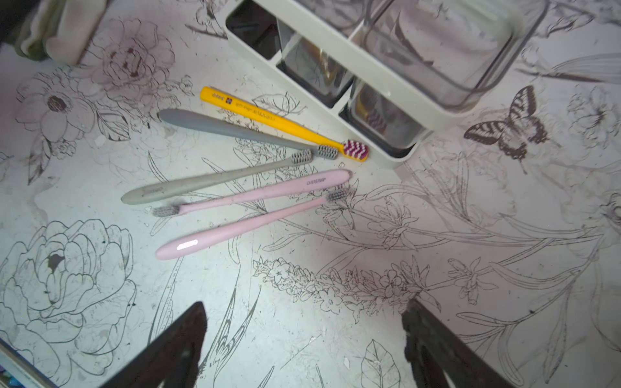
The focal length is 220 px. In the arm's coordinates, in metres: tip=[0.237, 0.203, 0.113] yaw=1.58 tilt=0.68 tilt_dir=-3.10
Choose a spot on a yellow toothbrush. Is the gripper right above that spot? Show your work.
Yellow toothbrush: at (352, 148)
Spot straight below the gripper: (309, 276)
Gap right in the image ≈ 0.041 m
Gap up in the image ≈ 0.108 m
Image right, in the arm's axes = (cos(yaw), sin(yaw)) = (cos(1.58), sin(1.58)) = (-0.009, 1.000)
Image up, in the arm's axes = (-sin(yaw), cos(yaw)) = (-1.000, -0.009)
Move = gap right * image right + gap up * image up = 0.041 * (-0.009, 1.000) + 0.108 * (-1.000, -0.009) = (-0.108, 0.040) m
Target = tip + move = (0.237, 0.203) + (-0.108, 0.040) = (0.129, 0.243) m
Distance to move = sqrt((-0.108)^2 + 0.040^2) = 0.115 m
Lined up (within 0.02 m)? 0.115 >= 0.02, so no
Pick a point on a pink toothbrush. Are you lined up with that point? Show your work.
Pink toothbrush: at (201, 240)
Spot straight below the gripper: (309, 276)
Gap right in the image ≈ -0.102 m
Gap up in the image ≈ 0.029 m
Image right, in the arm's axes = (cos(yaw), sin(yaw)) = (cos(1.58), sin(1.58)) = (-0.009, 1.000)
Image up, in the arm's axes = (-sin(yaw), cos(yaw)) = (-1.000, -0.009)
Move = gap right * image right + gap up * image up = -0.102 * (-0.009, 1.000) + 0.029 * (-1.000, -0.009) = (-0.028, -0.102) m
Target = tip + move = (0.237, 0.203) + (-0.028, -0.102) = (0.209, 0.101) m
Distance to move = sqrt((-0.028)^2 + (-0.102)^2) = 0.106 m
Lined up (within 0.02 m)? 0.106 >= 0.02, so no
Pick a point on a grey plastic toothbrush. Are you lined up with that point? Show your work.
Grey plastic toothbrush: at (186, 119)
Spot straight below the gripper: (309, 276)
Gap right in the image ≈ -0.128 m
Gap up in the image ≈ 0.143 m
Image right, in the arm's axes = (cos(yaw), sin(yaw)) = (cos(1.58), sin(1.58)) = (-0.009, 1.000)
Image up, in the arm's axes = (-sin(yaw), cos(yaw)) = (-1.000, -0.009)
Move = gap right * image right + gap up * image up = -0.128 * (-0.009, 1.000) + 0.143 * (-1.000, -0.009) = (-0.142, -0.129) m
Target = tip + move = (0.237, 0.203) + (-0.142, -0.129) = (0.095, 0.074) m
Distance to move = sqrt((-0.142)^2 + (-0.129)^2) = 0.192 m
Lined up (within 0.02 m)? 0.192 >= 0.02, so no
